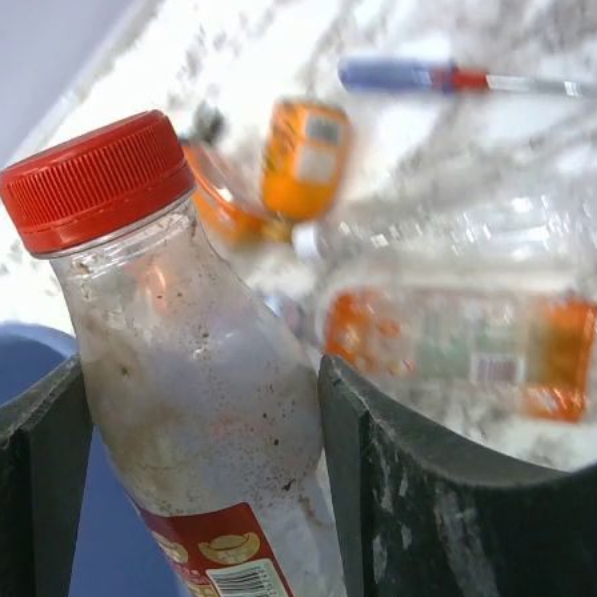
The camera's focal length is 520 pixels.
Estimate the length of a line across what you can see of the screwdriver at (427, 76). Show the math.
Real size ≈ 17.3 cm
Edges: (338, 73), (574, 82)
Size in the image = √((574 - 338)² + (82 - 73)²) = 236 px
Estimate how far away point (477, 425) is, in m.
0.381
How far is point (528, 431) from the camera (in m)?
0.362
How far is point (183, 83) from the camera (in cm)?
56.7
